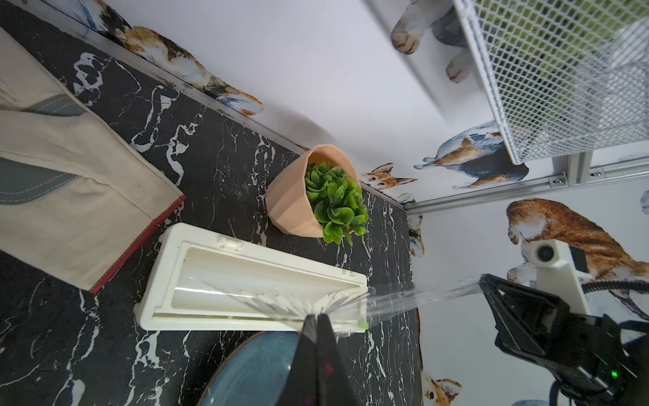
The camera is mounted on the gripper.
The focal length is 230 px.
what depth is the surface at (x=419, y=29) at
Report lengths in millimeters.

273 mm

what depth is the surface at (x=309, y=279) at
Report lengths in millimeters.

333 mm

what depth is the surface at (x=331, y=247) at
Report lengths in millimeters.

491 mm

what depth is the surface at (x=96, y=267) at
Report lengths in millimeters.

230 mm

